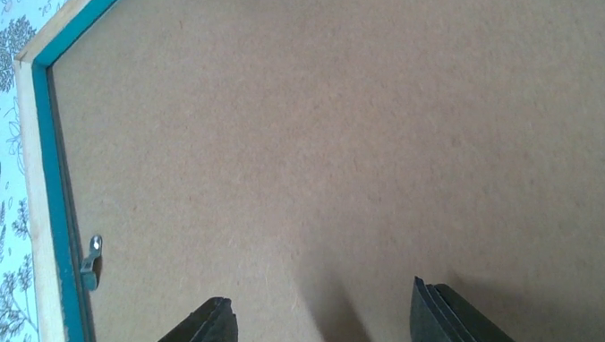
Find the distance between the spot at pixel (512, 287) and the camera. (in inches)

About 3.6 inches.

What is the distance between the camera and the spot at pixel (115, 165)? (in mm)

About 183 millimetres.

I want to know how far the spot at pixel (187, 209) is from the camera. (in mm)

About 155 millimetres.

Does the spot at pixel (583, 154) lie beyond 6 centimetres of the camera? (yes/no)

Yes.

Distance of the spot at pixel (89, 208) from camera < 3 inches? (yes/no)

No.

